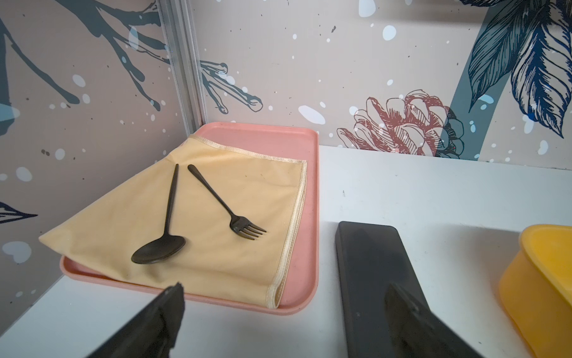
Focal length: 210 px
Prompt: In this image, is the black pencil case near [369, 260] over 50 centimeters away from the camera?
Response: No.

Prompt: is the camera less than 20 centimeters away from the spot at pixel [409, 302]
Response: Yes.

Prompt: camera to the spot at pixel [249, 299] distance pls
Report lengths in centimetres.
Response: 18.2

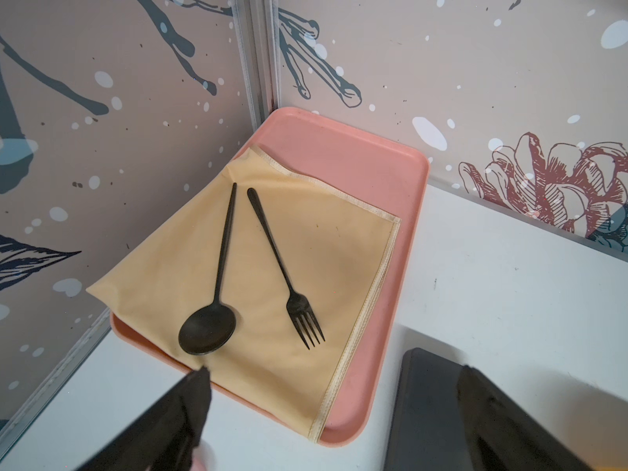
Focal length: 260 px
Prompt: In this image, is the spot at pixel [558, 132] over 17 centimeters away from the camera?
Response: Yes.

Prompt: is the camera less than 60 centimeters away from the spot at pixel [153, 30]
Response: Yes.

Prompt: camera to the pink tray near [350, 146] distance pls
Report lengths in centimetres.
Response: 42.2

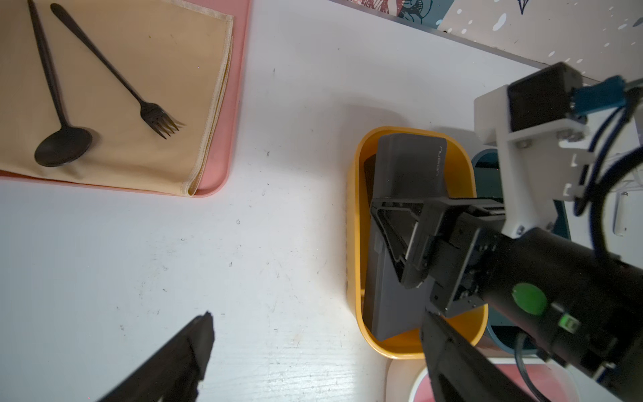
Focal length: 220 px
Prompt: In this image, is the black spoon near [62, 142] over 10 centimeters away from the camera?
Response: Yes.

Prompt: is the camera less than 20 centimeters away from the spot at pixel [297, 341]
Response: No.

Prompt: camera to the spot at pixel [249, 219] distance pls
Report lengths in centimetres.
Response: 28.4

